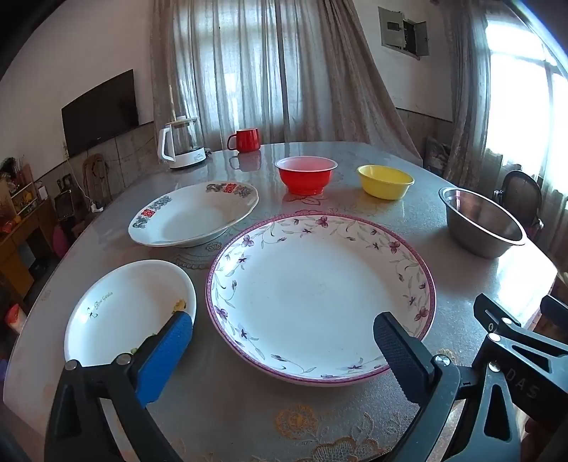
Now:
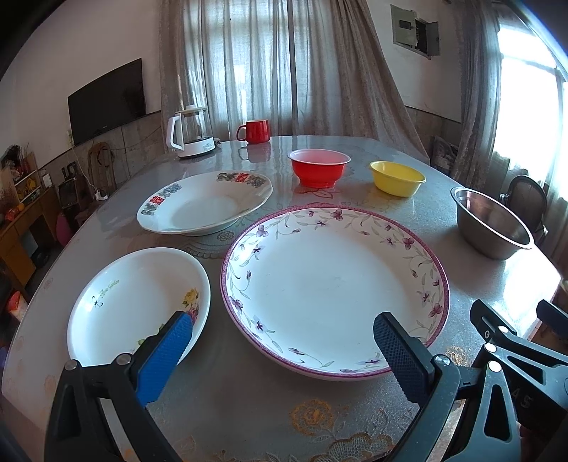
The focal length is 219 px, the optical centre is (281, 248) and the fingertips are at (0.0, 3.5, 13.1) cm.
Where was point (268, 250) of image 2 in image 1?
[254, 260]
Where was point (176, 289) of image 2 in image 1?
[166, 299]
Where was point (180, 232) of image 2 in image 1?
[169, 244]
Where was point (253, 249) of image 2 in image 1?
[239, 259]
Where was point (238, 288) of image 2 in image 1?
[224, 297]
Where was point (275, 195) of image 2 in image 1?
[266, 203]
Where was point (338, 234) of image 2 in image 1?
[324, 241]
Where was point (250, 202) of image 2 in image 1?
[238, 212]
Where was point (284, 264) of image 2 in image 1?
[269, 272]
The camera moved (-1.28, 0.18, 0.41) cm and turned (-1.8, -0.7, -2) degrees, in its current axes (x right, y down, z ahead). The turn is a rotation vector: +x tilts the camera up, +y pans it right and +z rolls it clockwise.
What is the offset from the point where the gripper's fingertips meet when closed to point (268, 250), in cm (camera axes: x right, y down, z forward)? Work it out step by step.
In image 1: (254, 260)
Lens distortion: small
With the camera's turn undone = (254, 260) rotated by (1.8, 0.7, 2) degrees = (256, 252)
Parallax in x = 256 − 268 = -12 px
Pixels from centre = 256 − 281 = -25 px
Depth = (focal length × move right − pixels from centre × move ahead) / parallax = (219 × (-1.28) − (-25) × 0.41) / (-12) = (-280.32 − (-10.25)) / (-12) = -270.07 / (-12) = 22.5 cm
Right of the camera = (x − centre x) × depth / focal length = (268 − 281) × 22.5 / 219 = -1.3 cm
Down from the camera = (y − centre y) × depth / focal length = (250 − 248) × 22.5 / 219 = 0.2 cm
Offset = (right, down, depth) − fingertips = (-1.3, 0.2, 22.5) − (0.0, 3.5, 13.1) = (-1.3, -3.3, 9.4) cm
Would the fingertips close on that exact spot? no
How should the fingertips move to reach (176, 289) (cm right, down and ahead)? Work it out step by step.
In image 1: (166, 299)
Lens distortion: too large to triangulate
Depth ≈ 18.9 cm
Right of the camera ≈ -10.0 cm
Down from the camera ≈ 3.9 cm
Offset = (right, down, depth) − fingertips = (-10.0, 3.9, 18.9) − (0.0, 3.5, 13.1) = (-10.0, 0.4, 5.8) cm
Would the fingertips close on that exact spot? no
